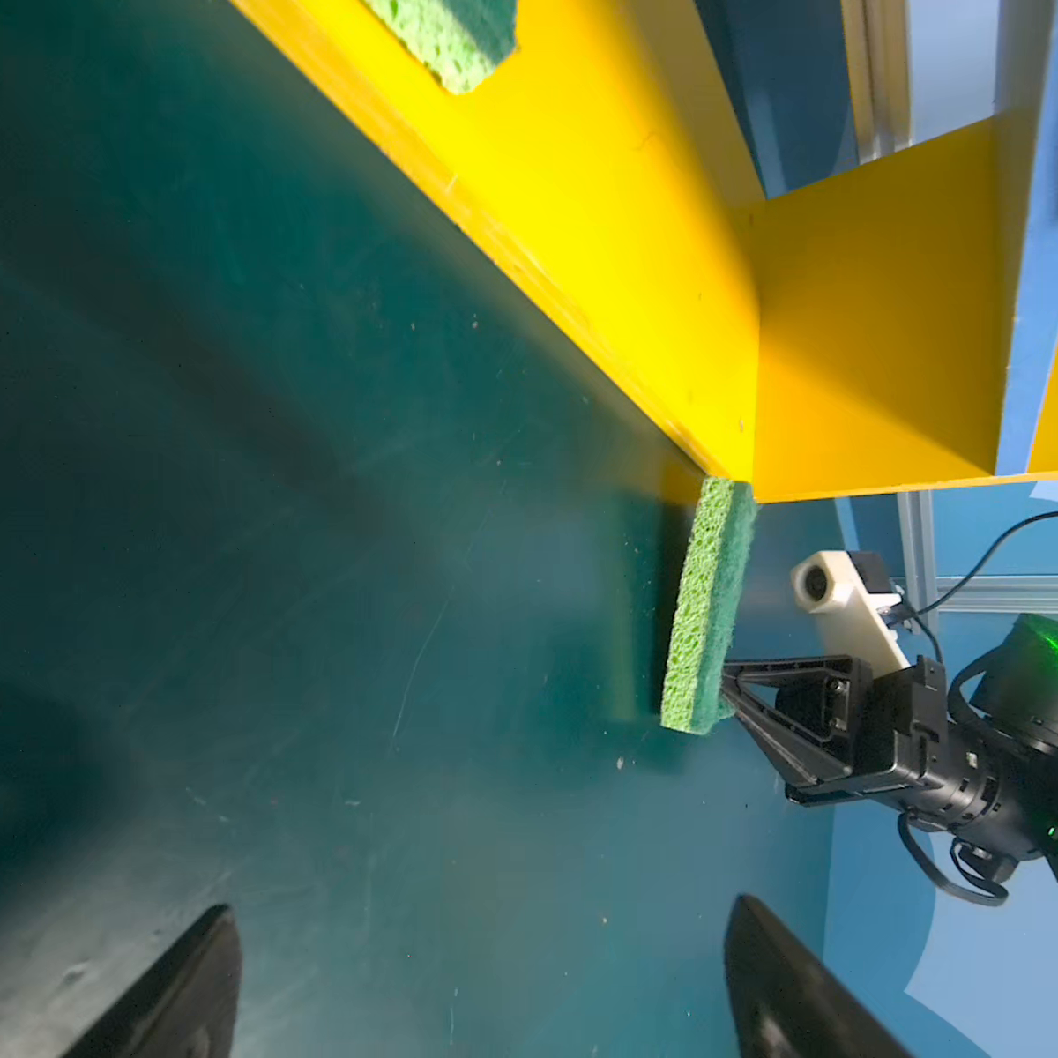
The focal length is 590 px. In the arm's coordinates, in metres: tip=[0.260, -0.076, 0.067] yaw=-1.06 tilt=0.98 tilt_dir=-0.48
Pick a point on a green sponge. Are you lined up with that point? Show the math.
Green sponge: at (711, 585)
Where the gripper would land if lowered vertically: (268, 838)
Gap right in the image ≈ 0.222 m
Gap up in the image ≈ 0.052 m
Image right, in the arm's axes = (cos(yaw), sin(yaw)) = (cos(-1.06), sin(-1.06)) = (0.489, -0.872)
Image up, in the arm's axes = (-sin(yaw), cos(yaw)) = (0.872, 0.489)
Move = gap right * image right + gap up * image up = 0.222 * (0.489, -0.872) + 0.052 * (0.872, 0.489) = (0.154, -0.168) m
Goal = tip + move = (0.260, -0.076) + (0.154, -0.168) = (0.414, -0.244) m
Distance to move = sqrt(0.154^2 + (-0.168)^2) = 0.228 m
Lined up (within 0.02 m)? 0.228 >= 0.02, so no
